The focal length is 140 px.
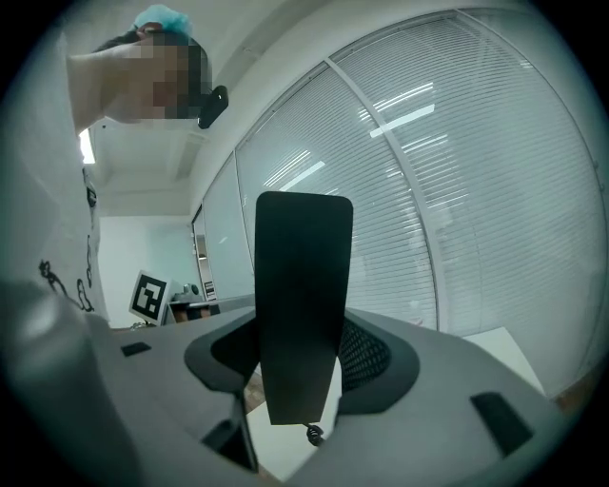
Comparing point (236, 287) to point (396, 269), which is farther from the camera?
point (236, 287)

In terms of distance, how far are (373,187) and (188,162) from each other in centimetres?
338.2

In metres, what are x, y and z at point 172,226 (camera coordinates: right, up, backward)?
(-2.544, 0.263, -2.177)

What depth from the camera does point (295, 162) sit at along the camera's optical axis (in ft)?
2.572

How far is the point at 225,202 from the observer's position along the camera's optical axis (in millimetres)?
1333

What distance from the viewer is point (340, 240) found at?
0.088 meters

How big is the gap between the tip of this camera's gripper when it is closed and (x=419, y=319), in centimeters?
53.2

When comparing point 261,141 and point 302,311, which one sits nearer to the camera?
point 302,311

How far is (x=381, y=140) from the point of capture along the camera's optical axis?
0.494 meters

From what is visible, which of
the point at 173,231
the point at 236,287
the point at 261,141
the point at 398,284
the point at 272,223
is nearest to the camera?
the point at 272,223

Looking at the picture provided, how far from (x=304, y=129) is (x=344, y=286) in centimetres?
93.7

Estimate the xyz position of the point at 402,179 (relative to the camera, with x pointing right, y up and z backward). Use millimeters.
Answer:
(377, 239, -473)

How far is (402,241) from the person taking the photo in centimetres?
49.6

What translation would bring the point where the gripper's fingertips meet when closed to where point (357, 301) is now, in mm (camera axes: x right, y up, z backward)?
(252, -236, -517)

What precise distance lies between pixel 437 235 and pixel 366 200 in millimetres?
306

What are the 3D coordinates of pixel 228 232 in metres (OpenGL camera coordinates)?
(-0.746, 0.078, -1.308)

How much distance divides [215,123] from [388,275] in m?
2.692

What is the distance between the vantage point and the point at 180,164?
2.094 m

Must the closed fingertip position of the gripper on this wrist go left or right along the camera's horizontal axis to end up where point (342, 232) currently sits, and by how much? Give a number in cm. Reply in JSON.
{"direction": "right", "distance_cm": 3.0}

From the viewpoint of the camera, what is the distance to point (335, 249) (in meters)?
0.088

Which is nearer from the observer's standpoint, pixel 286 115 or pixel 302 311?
pixel 302 311

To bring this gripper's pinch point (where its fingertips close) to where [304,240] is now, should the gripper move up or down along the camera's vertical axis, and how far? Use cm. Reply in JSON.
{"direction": "up", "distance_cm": 5.3}

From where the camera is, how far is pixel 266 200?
8.4cm

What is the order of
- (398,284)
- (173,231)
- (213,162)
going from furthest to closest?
(173,231) > (213,162) > (398,284)

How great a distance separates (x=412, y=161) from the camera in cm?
42.9

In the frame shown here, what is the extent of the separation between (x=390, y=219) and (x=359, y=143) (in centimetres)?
37.0

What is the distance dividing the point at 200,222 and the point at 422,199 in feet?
9.759
